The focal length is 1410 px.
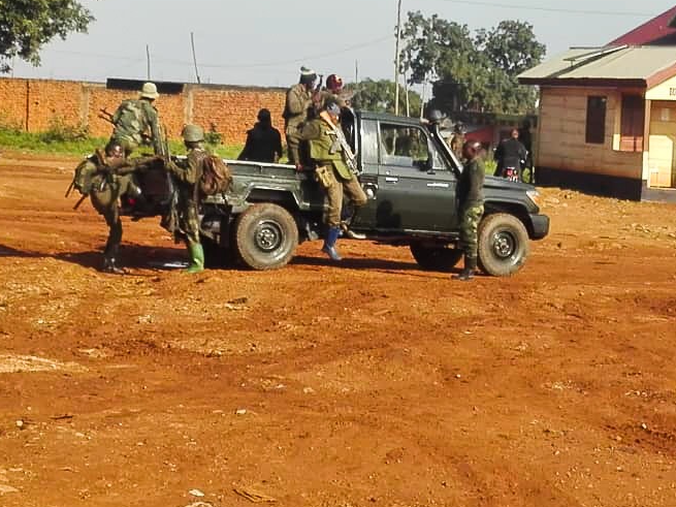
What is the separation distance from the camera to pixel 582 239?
22963 mm

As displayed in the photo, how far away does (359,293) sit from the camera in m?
14.3

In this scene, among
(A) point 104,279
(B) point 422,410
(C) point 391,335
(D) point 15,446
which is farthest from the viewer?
(A) point 104,279

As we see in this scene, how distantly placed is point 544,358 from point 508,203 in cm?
500

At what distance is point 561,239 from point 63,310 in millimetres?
11432

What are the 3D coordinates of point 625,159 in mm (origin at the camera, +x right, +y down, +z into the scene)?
(6733, -2197, 32882)

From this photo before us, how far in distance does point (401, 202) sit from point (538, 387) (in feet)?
17.6

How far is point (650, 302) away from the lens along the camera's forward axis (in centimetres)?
1502

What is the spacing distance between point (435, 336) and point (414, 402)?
2.29 metres

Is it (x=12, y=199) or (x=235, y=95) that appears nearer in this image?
(x=12, y=199)

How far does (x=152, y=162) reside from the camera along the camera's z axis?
1502 cm

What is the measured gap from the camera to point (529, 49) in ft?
237

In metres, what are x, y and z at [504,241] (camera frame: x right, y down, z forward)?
(1.96, -0.15, 16.58)

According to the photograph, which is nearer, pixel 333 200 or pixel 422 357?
pixel 422 357

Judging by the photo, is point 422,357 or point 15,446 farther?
point 422,357

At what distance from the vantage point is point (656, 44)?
4630cm

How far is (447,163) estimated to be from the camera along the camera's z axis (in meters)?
16.2

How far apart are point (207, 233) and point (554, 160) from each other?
22912mm

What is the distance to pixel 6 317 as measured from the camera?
498 inches

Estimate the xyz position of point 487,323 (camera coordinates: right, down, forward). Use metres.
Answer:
(1.40, 0.66, 13.21)

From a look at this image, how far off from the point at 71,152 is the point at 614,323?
2961cm

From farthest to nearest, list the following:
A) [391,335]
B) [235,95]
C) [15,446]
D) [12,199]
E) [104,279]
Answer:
[235,95] > [12,199] > [104,279] > [391,335] > [15,446]

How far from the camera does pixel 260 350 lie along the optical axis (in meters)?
11.9
